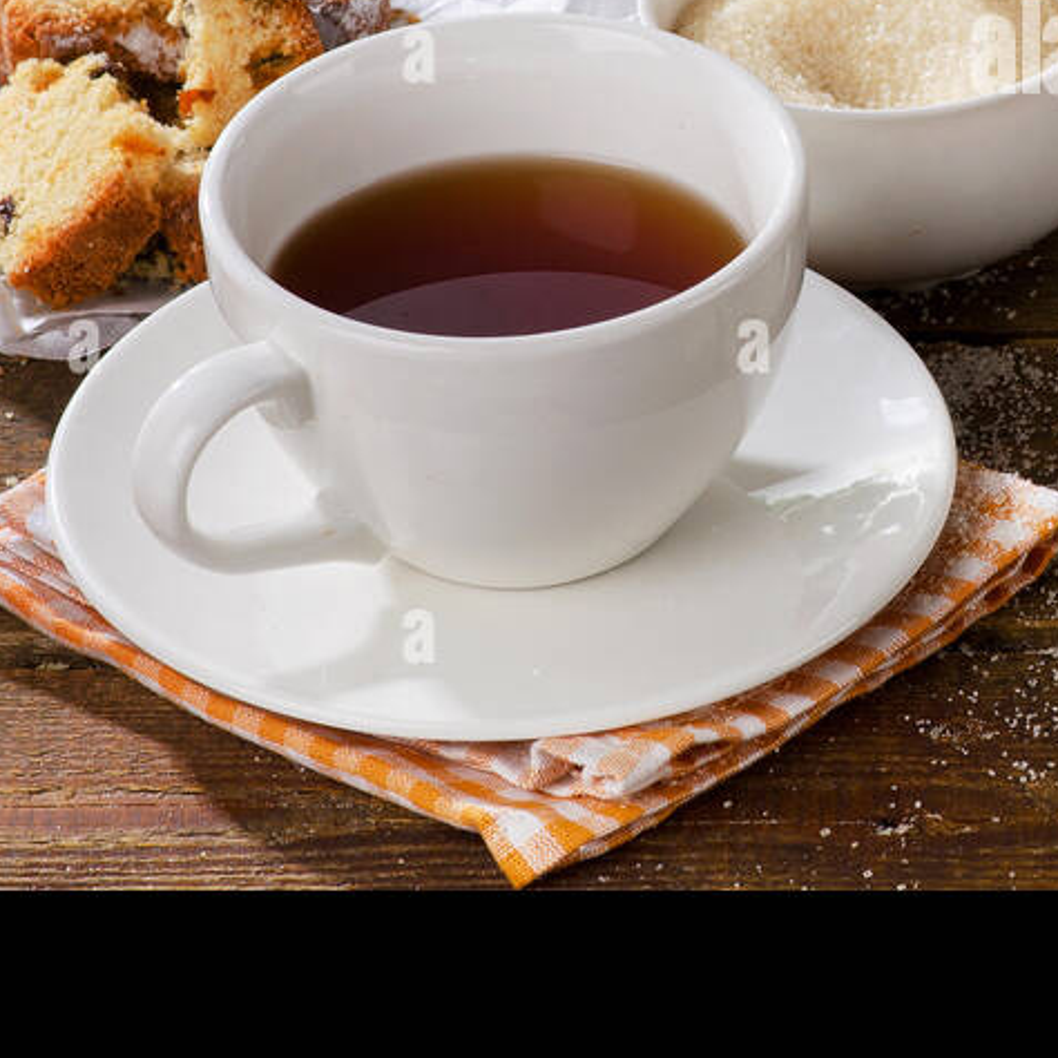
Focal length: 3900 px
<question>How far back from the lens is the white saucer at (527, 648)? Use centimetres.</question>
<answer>Approximately 63.3 cm</answer>
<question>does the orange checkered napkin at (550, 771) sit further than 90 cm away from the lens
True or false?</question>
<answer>False</answer>
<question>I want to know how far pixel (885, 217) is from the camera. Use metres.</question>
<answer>Approximately 0.717 m</answer>
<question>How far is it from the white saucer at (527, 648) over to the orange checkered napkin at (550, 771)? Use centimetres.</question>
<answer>Approximately 2.1 cm</answer>
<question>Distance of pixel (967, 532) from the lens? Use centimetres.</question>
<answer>Approximately 67.0 cm</answer>
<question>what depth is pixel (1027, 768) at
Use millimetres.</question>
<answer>Approximately 639 mm</answer>
